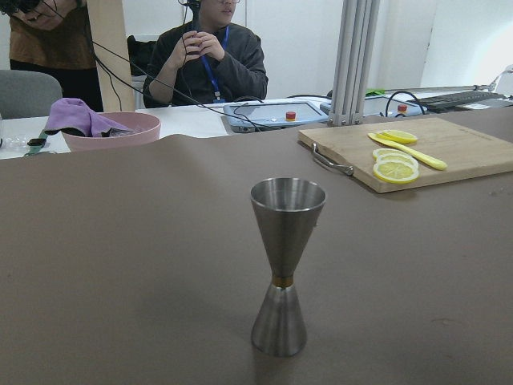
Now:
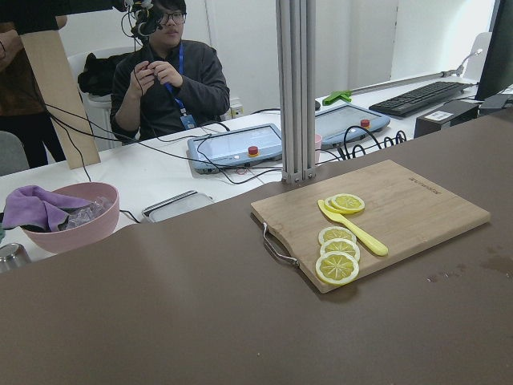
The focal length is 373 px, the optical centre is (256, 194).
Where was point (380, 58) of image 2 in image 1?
[409, 78]
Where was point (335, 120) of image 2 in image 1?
[371, 104]
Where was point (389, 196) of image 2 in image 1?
[441, 137]
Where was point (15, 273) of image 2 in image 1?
[59, 156]
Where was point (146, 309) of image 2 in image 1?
[195, 188]
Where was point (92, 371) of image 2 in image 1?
[141, 222]
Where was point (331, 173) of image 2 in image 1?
[378, 121]
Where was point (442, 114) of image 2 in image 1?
[481, 106]
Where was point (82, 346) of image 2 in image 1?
[130, 205]
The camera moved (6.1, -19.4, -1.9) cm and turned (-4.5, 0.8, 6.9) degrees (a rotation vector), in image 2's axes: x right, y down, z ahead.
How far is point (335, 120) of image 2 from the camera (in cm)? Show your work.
In image 1: (371, 104)
Lens distortion: small
Without the rotation = (371, 104) rotated by (4.5, -0.8, -6.9) degrees = (354, 60)
Parallax in y = 60 - 120 = -60 px
Pixels from centre = 60 - 194 = -134 px
Depth = (focal length × move down - pixels from centre × move ahead) / parallax = (373 × (-19.4) - (-134) × (-1.9)) / (-60) = (-7236.2 - 254.6) / (-60) = -7490.8 / (-60) = 124.8 cm
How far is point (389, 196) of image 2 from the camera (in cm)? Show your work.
In image 1: (441, 137)
Lens distortion: small
Without the rotation = (441, 137) rotated by (4.5, -0.8, -6.9) degrees = (428, 85)
Parallax in y = 85 - 196 = -111 px
Pixels from centre = 85 - 194 = -109 px
Depth = (focal length × move down - pixels from centre × move ahead) / parallax = (373 × (-19.4) - (-109) × (-1.9)) / (-111) = (-7236.2 - 207.1) / (-111) = -7443.3 / (-111) = 67.1 cm
